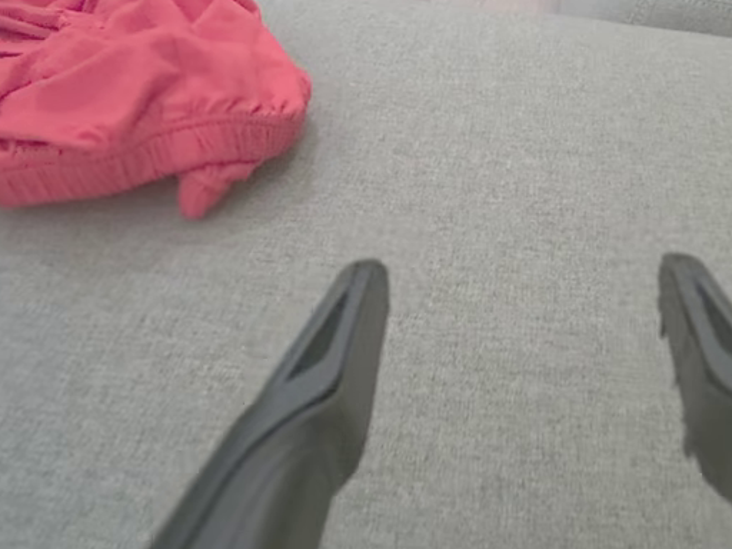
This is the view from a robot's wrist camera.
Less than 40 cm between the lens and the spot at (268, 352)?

Yep.

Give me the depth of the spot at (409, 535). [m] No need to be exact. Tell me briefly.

The camera sees the spot at (409, 535) at a depth of 0.19 m.

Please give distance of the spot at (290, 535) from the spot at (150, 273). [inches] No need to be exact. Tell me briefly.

distance from the spot at (290, 535) to the spot at (150, 273) is roughly 8 in

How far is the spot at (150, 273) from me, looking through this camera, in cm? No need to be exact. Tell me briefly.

The camera sees the spot at (150, 273) at a depth of 26 cm.

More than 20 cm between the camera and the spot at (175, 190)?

Yep.

